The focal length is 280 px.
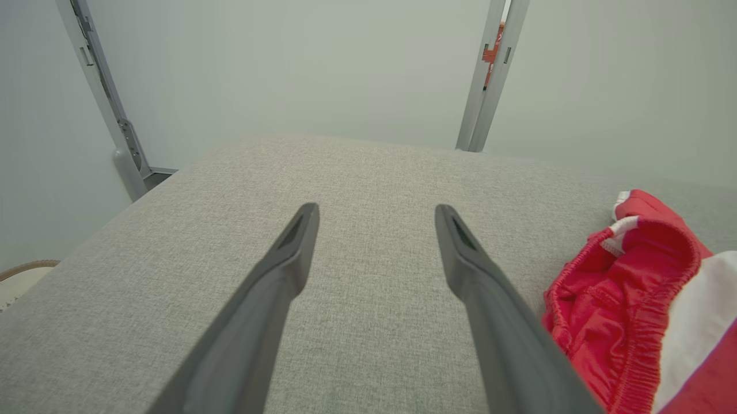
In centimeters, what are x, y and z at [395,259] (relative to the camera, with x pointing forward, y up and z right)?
(24.4, -5.4, 2.4)

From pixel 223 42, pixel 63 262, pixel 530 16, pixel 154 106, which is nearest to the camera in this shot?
pixel 63 262

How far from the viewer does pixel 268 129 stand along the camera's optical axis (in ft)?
2.640

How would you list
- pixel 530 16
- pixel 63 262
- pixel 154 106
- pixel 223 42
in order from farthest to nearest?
pixel 154 106 > pixel 223 42 > pixel 530 16 > pixel 63 262

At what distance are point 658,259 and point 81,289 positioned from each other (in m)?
0.434

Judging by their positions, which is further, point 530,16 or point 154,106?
point 154,106

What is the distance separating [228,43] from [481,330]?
840mm

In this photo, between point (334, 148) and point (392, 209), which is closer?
point (392, 209)

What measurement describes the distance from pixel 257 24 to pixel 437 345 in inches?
30.16

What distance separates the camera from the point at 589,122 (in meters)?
0.695

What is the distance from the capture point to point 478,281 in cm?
7.4

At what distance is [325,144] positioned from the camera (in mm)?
448

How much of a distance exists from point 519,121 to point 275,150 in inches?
24.34

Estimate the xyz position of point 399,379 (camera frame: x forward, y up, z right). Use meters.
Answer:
(0.171, -0.113, 0.019)

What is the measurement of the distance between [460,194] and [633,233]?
0.521ft

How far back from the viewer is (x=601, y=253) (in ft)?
0.692

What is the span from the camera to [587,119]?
69.3 cm

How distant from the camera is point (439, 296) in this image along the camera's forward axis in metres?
0.217

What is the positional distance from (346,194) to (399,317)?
0.156 metres

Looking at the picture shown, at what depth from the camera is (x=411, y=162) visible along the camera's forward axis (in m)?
0.400

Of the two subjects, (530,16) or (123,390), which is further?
(530,16)

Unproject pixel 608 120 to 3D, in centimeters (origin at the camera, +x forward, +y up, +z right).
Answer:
(68.7, 19.4, 60.4)

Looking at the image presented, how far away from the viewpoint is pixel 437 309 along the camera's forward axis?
0.682 ft
